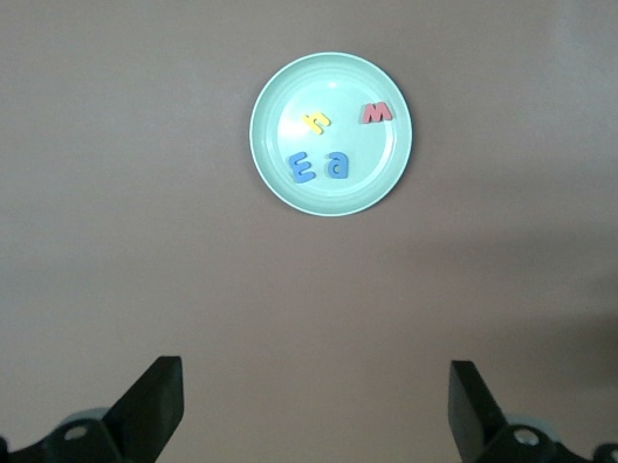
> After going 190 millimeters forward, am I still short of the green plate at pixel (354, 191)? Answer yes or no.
yes
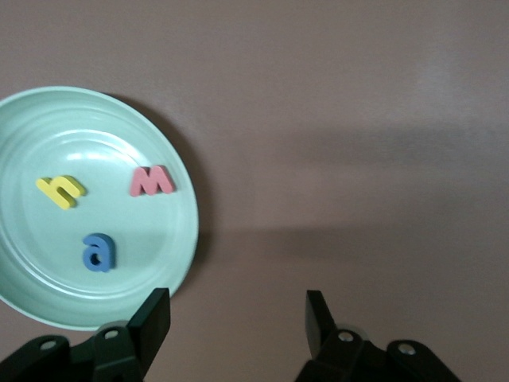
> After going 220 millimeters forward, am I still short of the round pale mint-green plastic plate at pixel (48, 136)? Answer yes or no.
no
